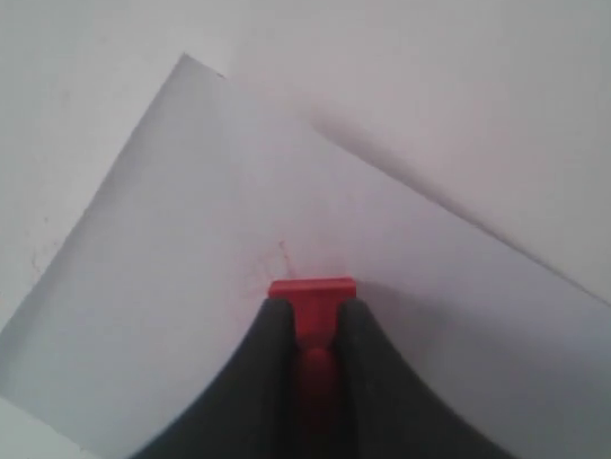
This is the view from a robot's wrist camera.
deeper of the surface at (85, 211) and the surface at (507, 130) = The surface at (85, 211)
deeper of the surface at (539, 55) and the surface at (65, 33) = The surface at (65, 33)
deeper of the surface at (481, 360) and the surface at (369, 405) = The surface at (481, 360)
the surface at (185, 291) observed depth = 16.3 centimetres
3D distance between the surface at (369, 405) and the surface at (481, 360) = 7.6 centimetres
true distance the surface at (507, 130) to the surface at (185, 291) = 10.0 centimetres
